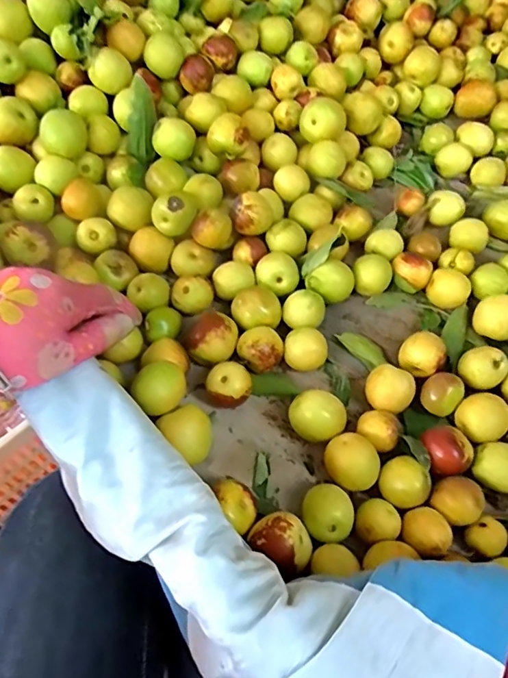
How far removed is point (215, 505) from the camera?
0.882 ft

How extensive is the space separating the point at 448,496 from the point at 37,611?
0.967 ft

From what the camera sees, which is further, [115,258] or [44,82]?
[44,82]

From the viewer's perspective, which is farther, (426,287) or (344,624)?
(426,287)

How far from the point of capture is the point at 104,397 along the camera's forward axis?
29.8 centimetres

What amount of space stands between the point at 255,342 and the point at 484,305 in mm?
194

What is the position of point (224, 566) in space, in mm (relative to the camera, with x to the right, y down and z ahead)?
(-14, 109, 238)

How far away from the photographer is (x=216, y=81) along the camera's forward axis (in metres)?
0.479

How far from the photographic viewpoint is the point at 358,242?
46.0 cm

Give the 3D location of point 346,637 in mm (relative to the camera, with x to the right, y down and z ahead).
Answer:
(42, 137, 228)

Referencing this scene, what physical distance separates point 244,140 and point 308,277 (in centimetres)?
13.9

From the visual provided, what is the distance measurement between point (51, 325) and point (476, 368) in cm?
30.2

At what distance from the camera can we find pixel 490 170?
489 mm

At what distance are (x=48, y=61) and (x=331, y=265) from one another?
32.8cm

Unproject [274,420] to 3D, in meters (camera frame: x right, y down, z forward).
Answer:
(0.016, 0.063, 0.384)

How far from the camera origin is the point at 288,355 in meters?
0.389

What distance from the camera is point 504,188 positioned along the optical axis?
1.576ft

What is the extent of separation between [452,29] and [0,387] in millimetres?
593

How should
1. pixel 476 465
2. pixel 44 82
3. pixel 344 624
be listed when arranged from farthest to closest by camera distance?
pixel 44 82, pixel 476 465, pixel 344 624

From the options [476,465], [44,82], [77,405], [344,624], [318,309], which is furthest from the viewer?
[44,82]

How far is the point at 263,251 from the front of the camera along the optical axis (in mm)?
441

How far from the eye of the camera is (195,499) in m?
0.263

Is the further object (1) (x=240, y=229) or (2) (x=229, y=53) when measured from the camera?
(2) (x=229, y=53)
